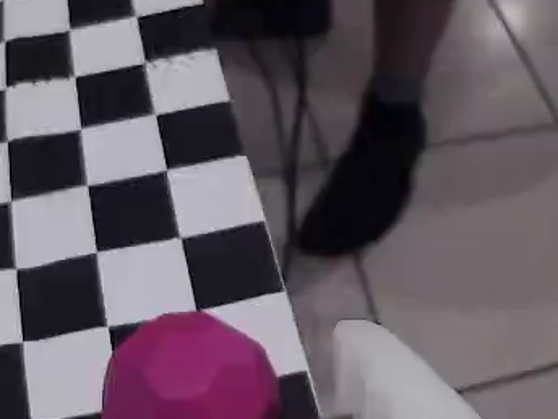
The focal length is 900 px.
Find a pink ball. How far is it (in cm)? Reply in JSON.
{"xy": [192, 395], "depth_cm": 15.2}
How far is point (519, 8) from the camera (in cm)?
119.1
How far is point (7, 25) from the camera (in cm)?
25.8
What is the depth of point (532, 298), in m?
0.904
